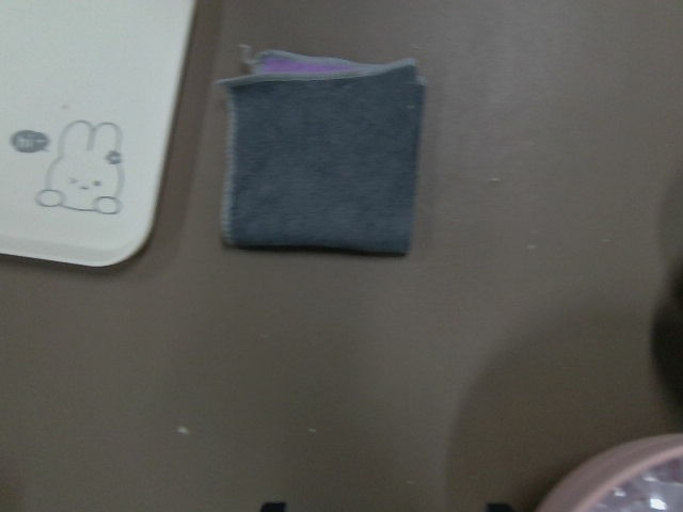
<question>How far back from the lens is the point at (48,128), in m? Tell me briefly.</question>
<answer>In this image, the depth of the point at (48,128) is roughly 0.345 m.</answer>
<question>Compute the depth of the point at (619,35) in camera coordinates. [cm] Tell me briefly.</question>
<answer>The point at (619,35) has a depth from the camera of 32.7 cm.</answer>
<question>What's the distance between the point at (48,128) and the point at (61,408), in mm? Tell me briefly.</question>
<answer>The point at (48,128) and the point at (61,408) are 192 mm apart.</answer>
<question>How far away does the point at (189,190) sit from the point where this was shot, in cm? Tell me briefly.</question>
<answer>The point at (189,190) has a depth from the camera of 33.5 cm.</answer>
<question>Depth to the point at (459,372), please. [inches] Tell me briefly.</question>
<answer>The point at (459,372) appears at a camera distance of 12.3 in.</answer>
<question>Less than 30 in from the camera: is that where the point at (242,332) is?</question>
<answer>Yep.</answer>
